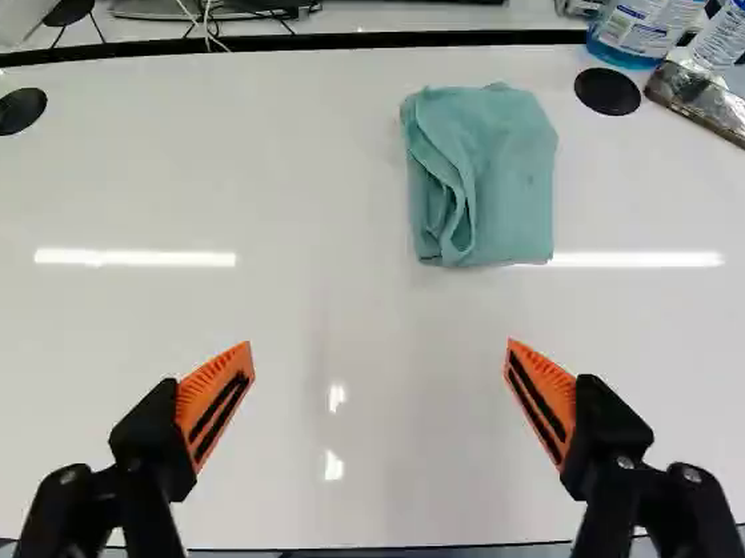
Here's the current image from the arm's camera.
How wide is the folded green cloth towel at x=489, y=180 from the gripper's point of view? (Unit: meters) 0.167
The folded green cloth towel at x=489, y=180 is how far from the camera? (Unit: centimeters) 35.4
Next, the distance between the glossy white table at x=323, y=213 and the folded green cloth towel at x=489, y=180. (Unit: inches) 7.6
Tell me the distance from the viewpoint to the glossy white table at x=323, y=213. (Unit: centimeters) 37.1
